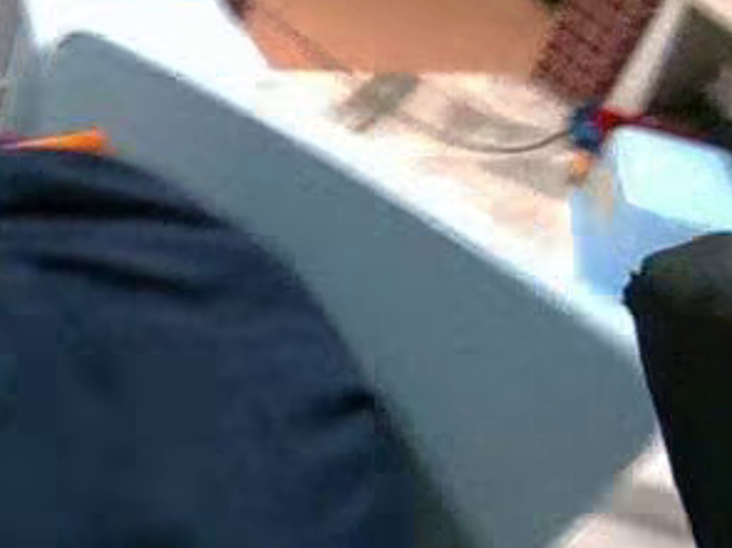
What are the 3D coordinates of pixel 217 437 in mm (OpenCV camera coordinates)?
(-59, 64, 392)

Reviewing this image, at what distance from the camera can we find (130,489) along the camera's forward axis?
1.110ft

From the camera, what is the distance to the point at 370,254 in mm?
498

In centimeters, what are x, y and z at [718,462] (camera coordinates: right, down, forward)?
(3.0, 1.6, 9.3)

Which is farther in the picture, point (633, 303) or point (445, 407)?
point (445, 407)

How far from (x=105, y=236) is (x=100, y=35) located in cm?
14.8

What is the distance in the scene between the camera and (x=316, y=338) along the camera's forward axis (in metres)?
0.46

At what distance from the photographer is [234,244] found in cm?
48.4

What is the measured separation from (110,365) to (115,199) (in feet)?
0.38

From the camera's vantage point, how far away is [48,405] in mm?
339

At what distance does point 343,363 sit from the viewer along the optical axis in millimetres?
456

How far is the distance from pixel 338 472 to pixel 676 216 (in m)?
1.29

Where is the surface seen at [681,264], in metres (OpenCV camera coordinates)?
(0.030, -0.001, 0.100)

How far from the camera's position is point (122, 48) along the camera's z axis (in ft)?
1.75

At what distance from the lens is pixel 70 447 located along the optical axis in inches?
13.03

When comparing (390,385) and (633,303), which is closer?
(633,303)

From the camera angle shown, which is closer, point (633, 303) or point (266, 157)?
point (633, 303)

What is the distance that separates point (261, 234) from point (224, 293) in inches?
2.53

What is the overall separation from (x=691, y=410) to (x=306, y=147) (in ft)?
1.36

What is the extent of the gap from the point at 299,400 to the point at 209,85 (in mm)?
186

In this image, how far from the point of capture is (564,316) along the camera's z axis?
0.47 metres
